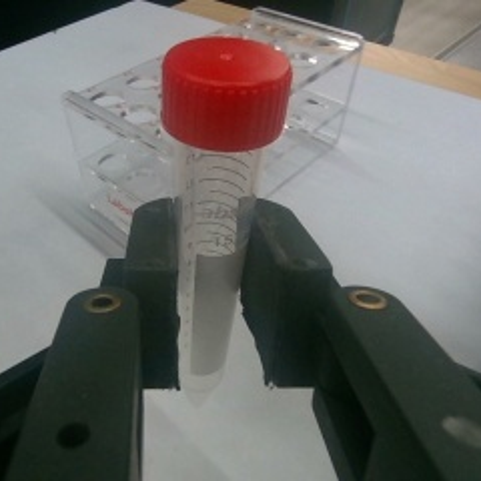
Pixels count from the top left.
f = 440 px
> What does the red cap @ (x=227, y=75) measure across? Measure in centimetres. Answer in JSON.
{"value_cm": 1.8}
